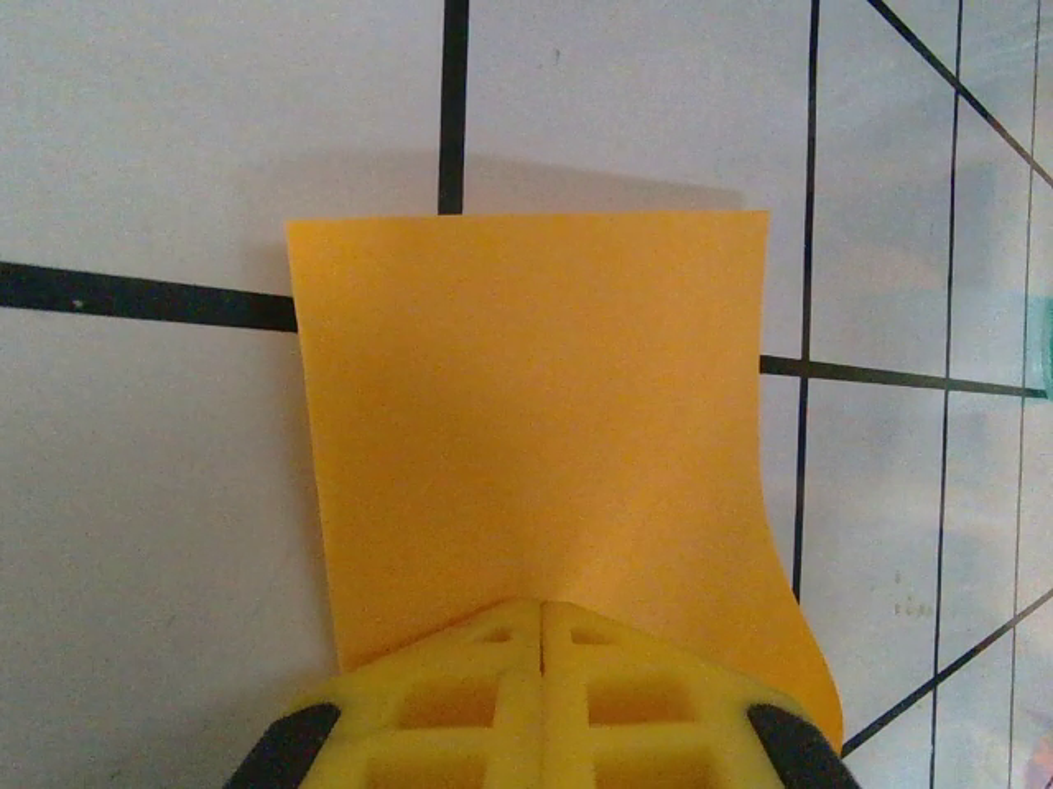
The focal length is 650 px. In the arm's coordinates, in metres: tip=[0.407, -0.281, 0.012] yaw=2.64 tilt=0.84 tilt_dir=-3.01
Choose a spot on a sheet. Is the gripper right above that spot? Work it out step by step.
Sheet: at (527, 428)
Spot straight below the gripper: (517, 628)
Offset right in the image ≈ 0.000 m
Offset up in the image ≈ 0.030 m
Image right, in the arm's axes = (cos(yaw), sin(yaw)) = (cos(2.64), sin(2.64)) = (-0.877, 0.481)
Image up, in the arm's axes = (-sin(yaw), cos(yaw)) = (-0.481, -0.877)
Move = offset right × image right + offset up × image up = 0.000 × (-0.877, 0.481) + 0.030 × (-0.481, -0.877) = (-0.014, -0.026) m
Target = tip + move = (0.407, -0.281) + (-0.014, -0.026) = (0.393, -0.307) m
Length of the move = √((-0.014)² + (-0.026)²) = 0.030 m
Lined up (within 0.02 m)? 0.030 ≥ 0.02, so no
